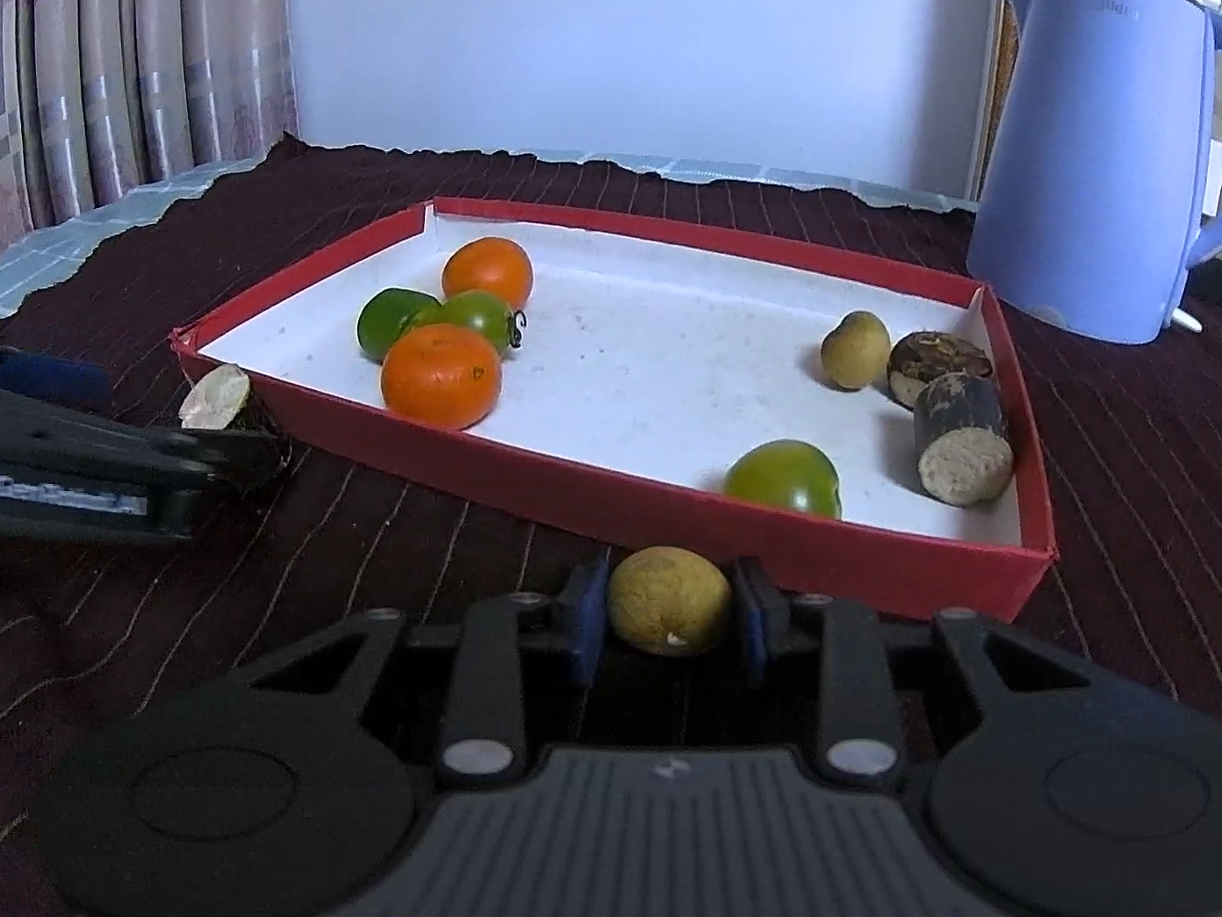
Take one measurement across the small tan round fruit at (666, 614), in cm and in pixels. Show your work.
Actual size ≈ 2.3 cm
Edges: (660, 655), (677, 547)
Size in the image = √((677 - 660)² + (655 - 547)²) = 109 px
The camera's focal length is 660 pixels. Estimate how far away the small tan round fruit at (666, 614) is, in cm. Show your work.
Distance = focal length × actual size / size in the image = 660 × 2.3 / 109 = 13.9 cm
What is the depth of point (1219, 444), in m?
0.242
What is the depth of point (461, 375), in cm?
21.8
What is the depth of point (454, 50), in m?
0.908
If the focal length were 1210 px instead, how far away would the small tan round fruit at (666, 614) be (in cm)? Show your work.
Distance = focal length × actual size / size in the image = 1210 × 2.3 / 109 = 25.5 cm
